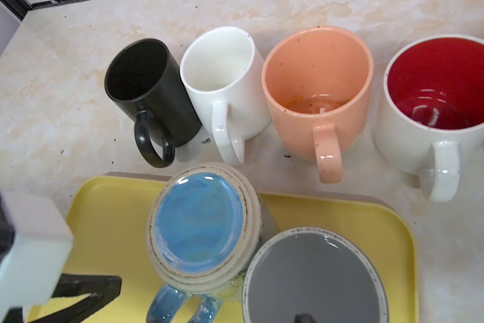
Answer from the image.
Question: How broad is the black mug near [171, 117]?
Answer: Just about 6.6 centimetres.

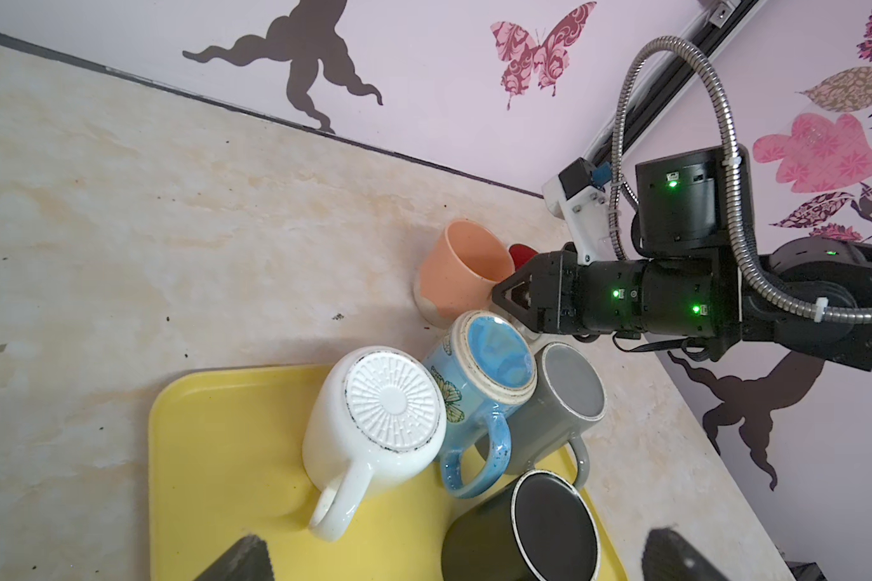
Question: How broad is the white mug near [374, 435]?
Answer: Just about 7.8 centimetres.

